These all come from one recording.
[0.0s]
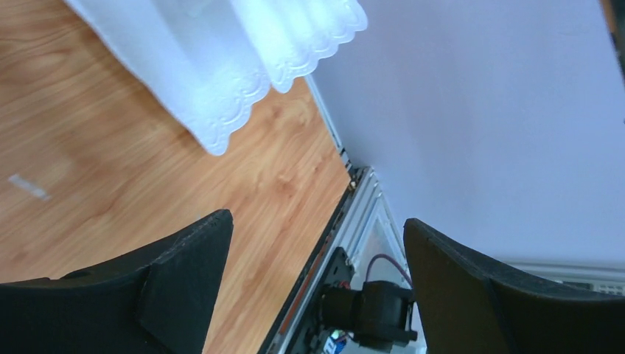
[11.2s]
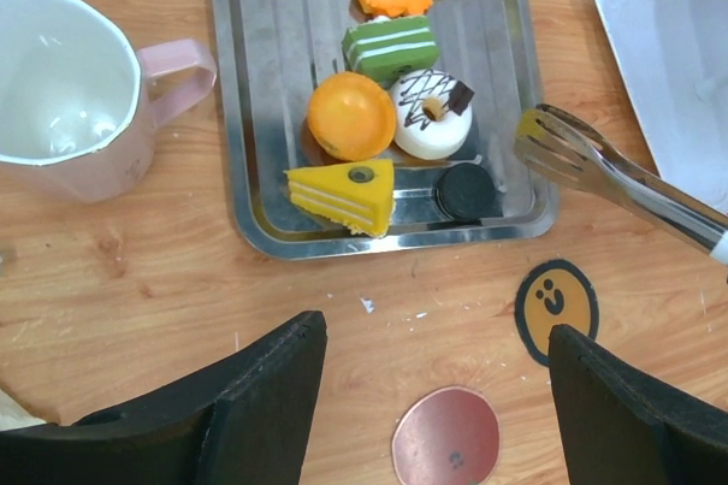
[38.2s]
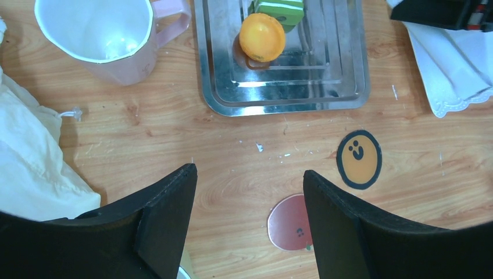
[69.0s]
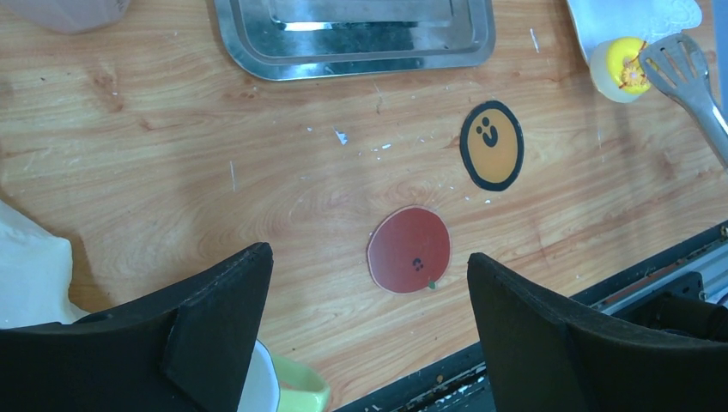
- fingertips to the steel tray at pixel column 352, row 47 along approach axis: 22 cm
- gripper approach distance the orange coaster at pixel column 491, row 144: 21 cm
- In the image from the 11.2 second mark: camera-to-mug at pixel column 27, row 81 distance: 28 cm
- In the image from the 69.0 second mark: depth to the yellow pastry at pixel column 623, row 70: 38 cm
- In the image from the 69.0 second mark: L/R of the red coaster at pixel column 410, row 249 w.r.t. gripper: Right
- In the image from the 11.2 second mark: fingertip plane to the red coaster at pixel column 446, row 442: 7 cm
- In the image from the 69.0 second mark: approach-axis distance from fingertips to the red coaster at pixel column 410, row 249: 11 cm
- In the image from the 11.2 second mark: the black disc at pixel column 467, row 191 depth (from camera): 41 cm
